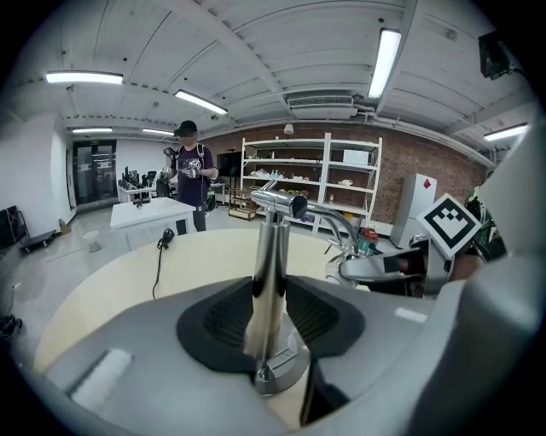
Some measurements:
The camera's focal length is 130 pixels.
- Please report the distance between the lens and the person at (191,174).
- ~1.12 metres
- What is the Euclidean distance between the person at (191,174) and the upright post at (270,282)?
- ~1.36 metres
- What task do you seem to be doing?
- Gripping a shiny metal faucet-like object
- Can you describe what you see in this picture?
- A gripper holds a shiny metal fixture over a pale round table, in a workshop with a person in a dark cap, white shelves and a brick wall.
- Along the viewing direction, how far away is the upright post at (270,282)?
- ~0.08 metres
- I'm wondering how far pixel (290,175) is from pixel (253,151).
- ~1.35 metres
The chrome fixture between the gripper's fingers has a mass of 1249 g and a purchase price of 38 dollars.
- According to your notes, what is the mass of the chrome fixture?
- 1249 g
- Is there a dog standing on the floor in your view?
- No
